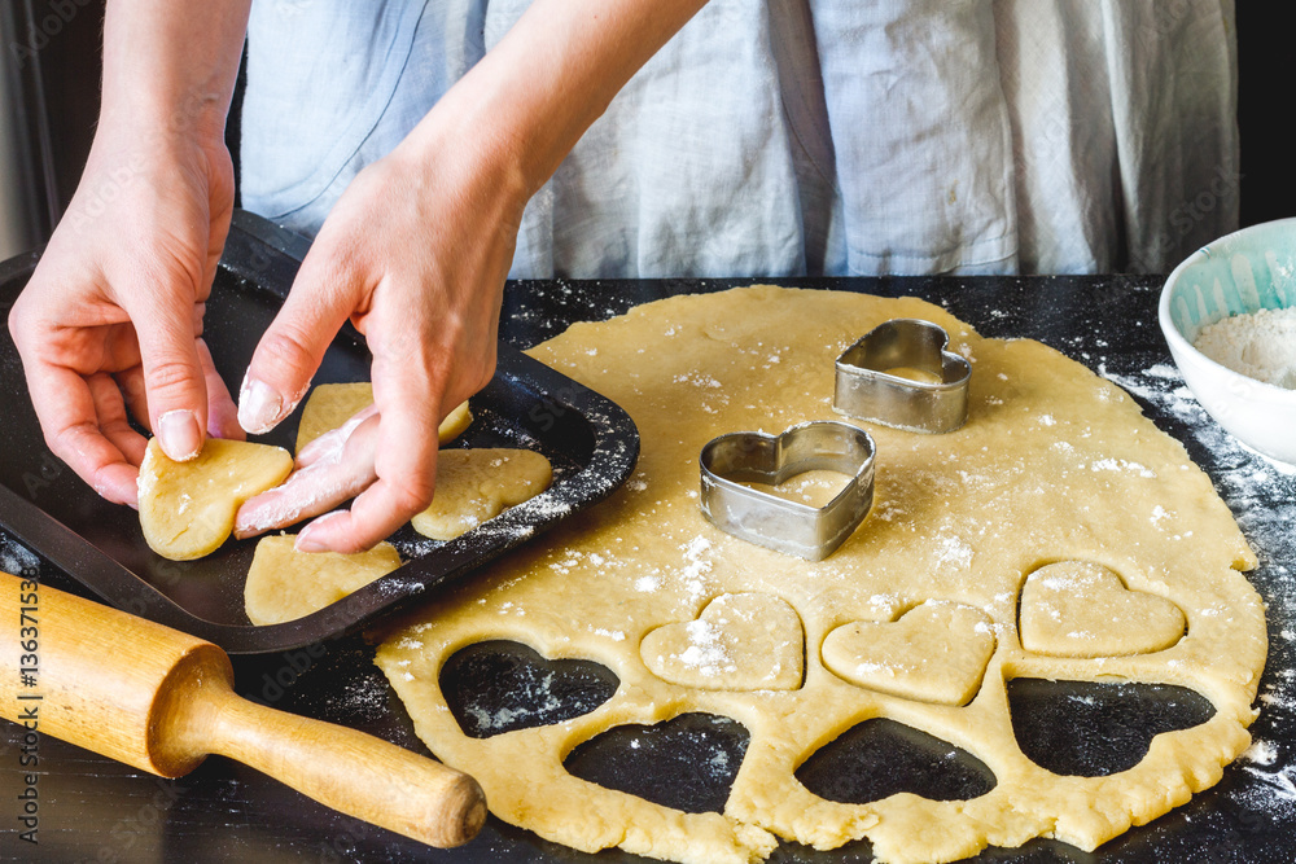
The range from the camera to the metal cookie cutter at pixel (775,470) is 0.664 m.
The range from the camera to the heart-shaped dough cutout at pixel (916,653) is 0.570 m.
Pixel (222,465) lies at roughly 0.633 m from the camera.
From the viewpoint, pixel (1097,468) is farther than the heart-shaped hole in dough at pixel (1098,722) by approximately 0.103 m.
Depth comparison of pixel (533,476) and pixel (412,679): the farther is pixel (533,476).
